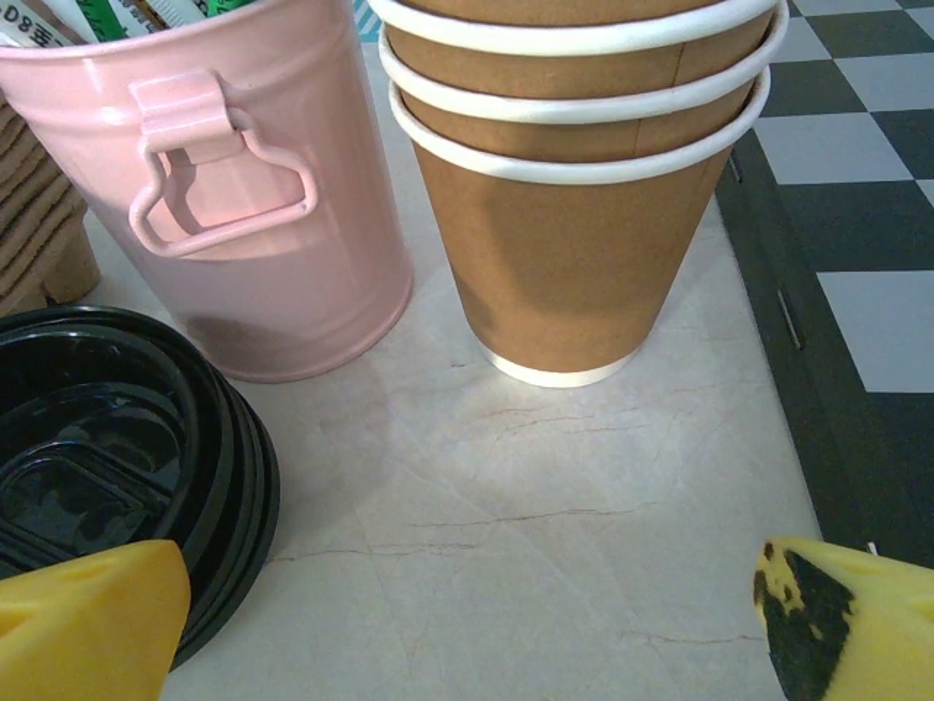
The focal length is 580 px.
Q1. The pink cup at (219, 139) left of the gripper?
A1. Yes

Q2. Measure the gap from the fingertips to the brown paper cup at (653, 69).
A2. Approx. 9.1 cm

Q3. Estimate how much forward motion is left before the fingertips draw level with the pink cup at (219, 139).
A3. Approx. 7.0 cm

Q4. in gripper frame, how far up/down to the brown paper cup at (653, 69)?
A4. Up: 7.3 cm

